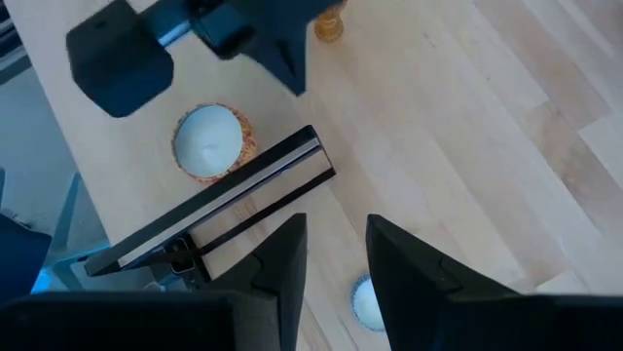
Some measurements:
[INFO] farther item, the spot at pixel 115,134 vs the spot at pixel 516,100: the spot at pixel 516,100
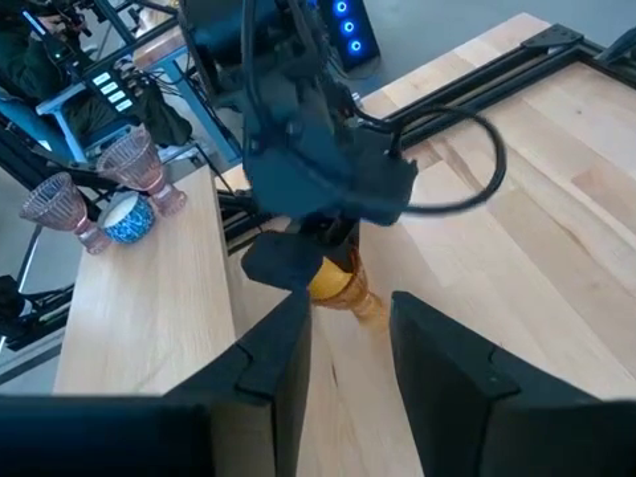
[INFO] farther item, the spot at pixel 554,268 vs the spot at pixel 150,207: the spot at pixel 150,207
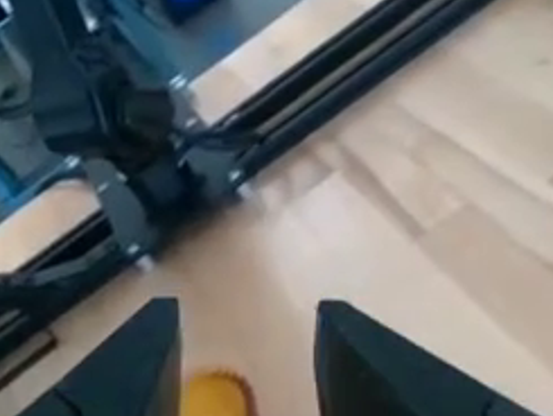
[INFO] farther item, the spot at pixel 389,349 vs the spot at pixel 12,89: the spot at pixel 12,89
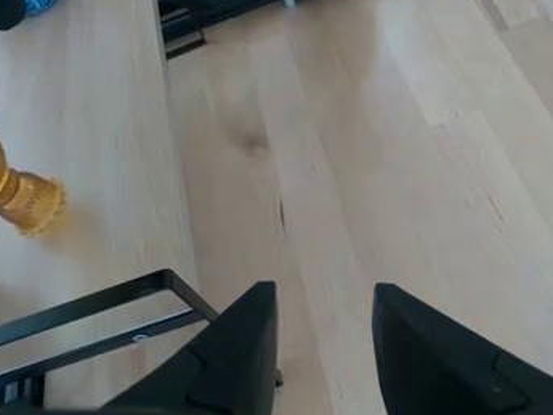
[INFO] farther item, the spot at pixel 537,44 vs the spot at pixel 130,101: the spot at pixel 537,44
